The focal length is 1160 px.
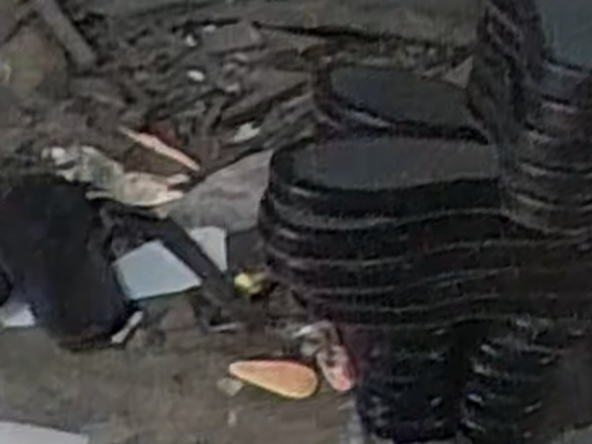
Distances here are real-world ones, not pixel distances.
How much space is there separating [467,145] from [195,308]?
325 mm

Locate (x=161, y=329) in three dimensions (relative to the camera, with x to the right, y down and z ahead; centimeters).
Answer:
(-11.8, 9.5, 102.4)

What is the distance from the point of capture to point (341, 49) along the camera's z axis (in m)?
1.43

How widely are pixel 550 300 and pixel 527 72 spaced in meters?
0.17

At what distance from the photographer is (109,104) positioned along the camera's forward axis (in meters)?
1.31

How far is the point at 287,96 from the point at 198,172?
6.82 inches

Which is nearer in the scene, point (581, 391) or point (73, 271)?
point (581, 391)

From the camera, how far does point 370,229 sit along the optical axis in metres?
0.81

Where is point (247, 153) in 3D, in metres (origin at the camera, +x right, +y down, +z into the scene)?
(-0.052, -0.074, 1.250)

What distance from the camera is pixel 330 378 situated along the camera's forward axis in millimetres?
966

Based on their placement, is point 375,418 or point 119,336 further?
point 119,336

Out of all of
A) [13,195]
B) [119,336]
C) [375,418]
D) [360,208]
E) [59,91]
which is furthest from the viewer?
[59,91]

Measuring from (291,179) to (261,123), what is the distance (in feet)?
1.59

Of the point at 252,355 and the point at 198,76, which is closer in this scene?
the point at 252,355

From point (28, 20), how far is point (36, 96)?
180 mm

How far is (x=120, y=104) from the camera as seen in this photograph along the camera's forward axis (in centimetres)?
131.5

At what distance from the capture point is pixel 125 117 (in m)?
1.29

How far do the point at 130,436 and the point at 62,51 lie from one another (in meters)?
0.62

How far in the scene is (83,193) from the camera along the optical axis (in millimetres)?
1156

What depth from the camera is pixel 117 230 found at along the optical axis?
1125mm

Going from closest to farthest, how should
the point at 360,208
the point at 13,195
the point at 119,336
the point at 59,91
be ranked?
1. the point at 360,208
2. the point at 119,336
3. the point at 13,195
4. the point at 59,91

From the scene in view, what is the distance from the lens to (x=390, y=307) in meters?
0.84

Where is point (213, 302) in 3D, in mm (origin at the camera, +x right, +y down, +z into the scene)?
(-75, 73, 1056)
